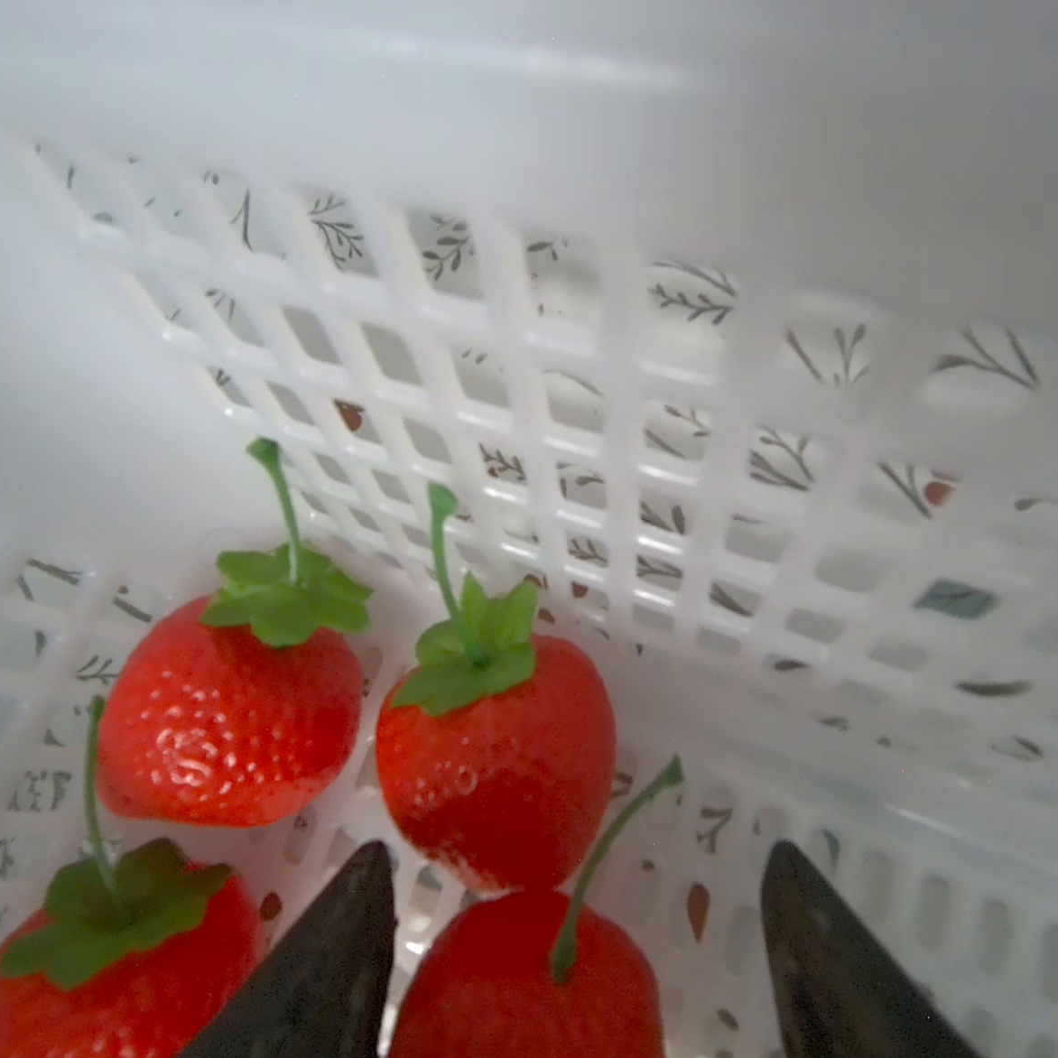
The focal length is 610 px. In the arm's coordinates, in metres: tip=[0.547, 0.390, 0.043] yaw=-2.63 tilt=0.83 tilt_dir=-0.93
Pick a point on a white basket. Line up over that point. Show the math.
White basket: pixel (588, 423)
Going straight down, the gripper lands at: (590, 875)
Offset right in the picture ≈ 0.005 m
Offset up in the picture ≈ 0.052 m
Picture right, in the arm's axes = (cos(yaw), sin(yaw)) = (cos(-2.63), sin(-2.63)) = (-0.872, -0.490)
Picture up, in the arm's axes = (-sin(yaw), cos(yaw)) = (0.490, -0.872)
Move = offset right × picture right + offset up × picture up = 0.005 × (-0.872, -0.490) + 0.052 × (0.490, -0.872) = (0.021, -0.048) m
Goal = tip + move = (0.547, 0.390) + (0.021, -0.048) = (0.568, 0.342) m
Length of the move = √(0.021² + (-0.048)²) = 0.052 m
Lined up before moving (within 0.02 m)? 0.052 ≥ 0.02, so no
